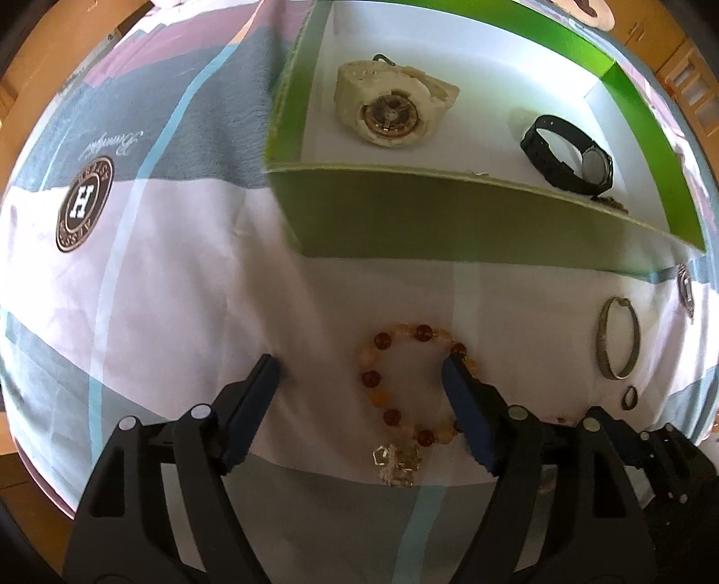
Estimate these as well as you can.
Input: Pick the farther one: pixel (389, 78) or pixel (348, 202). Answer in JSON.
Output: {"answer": "pixel (389, 78)"}
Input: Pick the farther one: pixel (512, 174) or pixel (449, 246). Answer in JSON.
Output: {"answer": "pixel (512, 174)"}
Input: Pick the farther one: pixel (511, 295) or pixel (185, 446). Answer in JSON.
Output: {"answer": "pixel (511, 295)"}
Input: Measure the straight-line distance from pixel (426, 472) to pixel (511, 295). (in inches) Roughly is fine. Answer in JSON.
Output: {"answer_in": 4}
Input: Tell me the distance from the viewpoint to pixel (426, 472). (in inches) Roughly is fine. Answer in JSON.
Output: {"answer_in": 4}
